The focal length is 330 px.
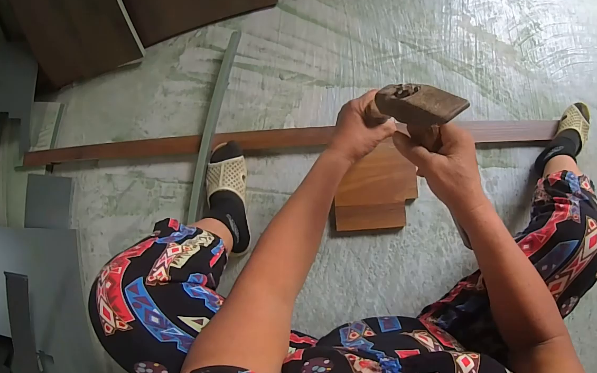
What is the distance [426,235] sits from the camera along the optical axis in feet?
2.065

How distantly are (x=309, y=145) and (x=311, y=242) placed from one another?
323 mm

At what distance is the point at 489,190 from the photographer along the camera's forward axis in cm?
62.5

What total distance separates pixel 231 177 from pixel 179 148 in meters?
0.173

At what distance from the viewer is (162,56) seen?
30.19 inches

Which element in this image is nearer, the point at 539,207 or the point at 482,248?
the point at 482,248

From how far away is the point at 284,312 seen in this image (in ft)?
1.112

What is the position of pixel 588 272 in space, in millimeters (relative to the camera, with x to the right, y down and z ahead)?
(346, 119, 270)

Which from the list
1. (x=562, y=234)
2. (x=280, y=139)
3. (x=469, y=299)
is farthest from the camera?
(x=280, y=139)

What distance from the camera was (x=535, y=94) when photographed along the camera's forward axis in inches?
25.29

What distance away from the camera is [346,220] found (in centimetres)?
63.1

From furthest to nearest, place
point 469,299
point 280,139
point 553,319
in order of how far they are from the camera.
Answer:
point 280,139, point 469,299, point 553,319

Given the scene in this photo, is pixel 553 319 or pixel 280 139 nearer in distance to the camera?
pixel 553 319

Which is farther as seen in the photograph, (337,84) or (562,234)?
(337,84)

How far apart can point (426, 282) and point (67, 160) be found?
97.9cm

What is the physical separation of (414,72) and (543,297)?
57.2 cm

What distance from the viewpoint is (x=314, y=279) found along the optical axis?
647 mm

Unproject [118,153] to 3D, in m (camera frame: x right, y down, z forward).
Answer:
(-0.465, -0.072, 0.738)

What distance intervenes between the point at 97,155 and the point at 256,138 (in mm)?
465

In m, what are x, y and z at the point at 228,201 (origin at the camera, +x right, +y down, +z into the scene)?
(-0.137, 0.030, 0.625)

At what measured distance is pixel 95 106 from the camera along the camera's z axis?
776 mm

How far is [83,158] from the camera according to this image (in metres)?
0.759

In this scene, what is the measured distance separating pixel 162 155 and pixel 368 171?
1.554 feet
